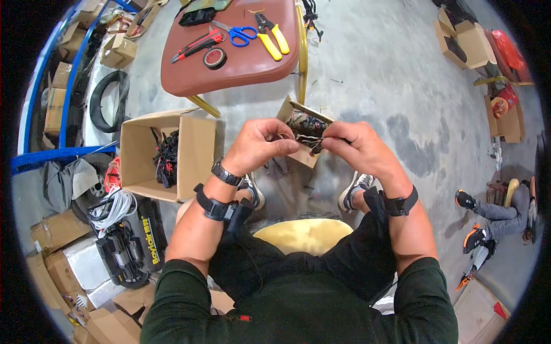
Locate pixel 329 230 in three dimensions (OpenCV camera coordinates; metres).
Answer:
(0.154, 0.176, 0.522)

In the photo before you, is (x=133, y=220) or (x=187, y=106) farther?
(x=187, y=106)

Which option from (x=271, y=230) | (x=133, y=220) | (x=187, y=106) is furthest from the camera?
(x=187, y=106)

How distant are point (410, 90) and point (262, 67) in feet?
2.81

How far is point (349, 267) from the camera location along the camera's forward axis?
0.39 m

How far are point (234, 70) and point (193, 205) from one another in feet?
0.97

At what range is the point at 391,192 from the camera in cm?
25.1

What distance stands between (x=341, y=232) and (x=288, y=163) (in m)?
0.40

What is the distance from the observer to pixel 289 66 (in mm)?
339

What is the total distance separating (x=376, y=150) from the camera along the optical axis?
236 mm

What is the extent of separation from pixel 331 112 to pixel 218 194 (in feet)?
2.17

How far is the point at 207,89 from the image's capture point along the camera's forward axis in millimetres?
356

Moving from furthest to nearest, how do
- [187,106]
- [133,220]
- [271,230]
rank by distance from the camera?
[187,106]
[133,220]
[271,230]

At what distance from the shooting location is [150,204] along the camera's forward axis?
2.516 feet

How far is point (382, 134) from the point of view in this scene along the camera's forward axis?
2.373 feet

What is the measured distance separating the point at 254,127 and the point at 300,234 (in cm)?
37.8

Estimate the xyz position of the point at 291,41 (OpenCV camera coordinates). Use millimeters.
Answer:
(26, -292, 305)

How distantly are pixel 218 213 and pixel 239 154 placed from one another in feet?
0.36

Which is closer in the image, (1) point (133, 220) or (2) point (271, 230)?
(2) point (271, 230)

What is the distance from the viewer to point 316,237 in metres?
0.51

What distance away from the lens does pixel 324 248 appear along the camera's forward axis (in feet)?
1.64

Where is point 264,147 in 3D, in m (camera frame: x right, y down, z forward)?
(-0.023, -0.042, 0.263)
